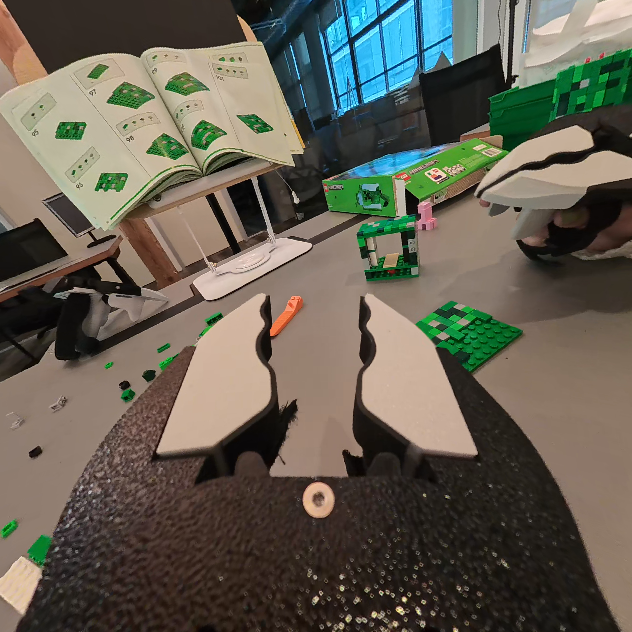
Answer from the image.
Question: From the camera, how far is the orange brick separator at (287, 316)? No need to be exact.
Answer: The distance between the lens and the orange brick separator at (287, 316) is 32 centimetres.

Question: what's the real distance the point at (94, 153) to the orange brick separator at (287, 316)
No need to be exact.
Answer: The vector from the point at (94, 153) to the orange brick separator at (287, 316) has a length of 34 centimetres.

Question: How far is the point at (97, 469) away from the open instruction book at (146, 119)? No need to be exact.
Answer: A straight line from the point at (97, 469) to the open instruction book at (146, 119) would be 46 centimetres long.

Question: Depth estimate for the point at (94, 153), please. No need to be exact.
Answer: From where the picture was taken, the point at (94, 153) is about 35 centimetres away.

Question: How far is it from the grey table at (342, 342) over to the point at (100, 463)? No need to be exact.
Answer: Taking depth into account, the grey table at (342, 342) and the point at (100, 463) are 22 centimetres apart.

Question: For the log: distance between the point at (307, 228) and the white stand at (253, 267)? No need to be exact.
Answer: Between the point at (307, 228) and the white stand at (253, 267), the distance is 21 centimetres.

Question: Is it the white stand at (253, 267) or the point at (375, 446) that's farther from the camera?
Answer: Out of the white stand at (253, 267) and the point at (375, 446), the one further from the camera is the white stand at (253, 267).

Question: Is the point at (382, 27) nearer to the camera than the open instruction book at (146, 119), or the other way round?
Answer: Of the open instruction book at (146, 119) and the point at (382, 27), the shallower in depth is the open instruction book at (146, 119).

